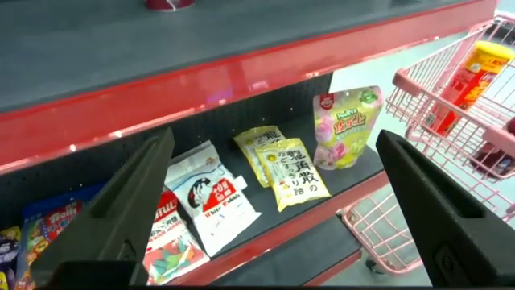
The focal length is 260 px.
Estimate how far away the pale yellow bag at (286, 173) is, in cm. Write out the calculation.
Actual span: about 12.3 cm
Edges: (268, 181), (313, 164)
Span in pixels = sqrt((313 - 268)^2 + (181 - 164)^2) = 48 px
Distance from the camera = focal length * actual span / span in pixels = 260 * 12.3 / 48 = 66.6 cm
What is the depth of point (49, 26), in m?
0.297
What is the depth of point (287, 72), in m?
0.262
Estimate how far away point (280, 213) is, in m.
0.589
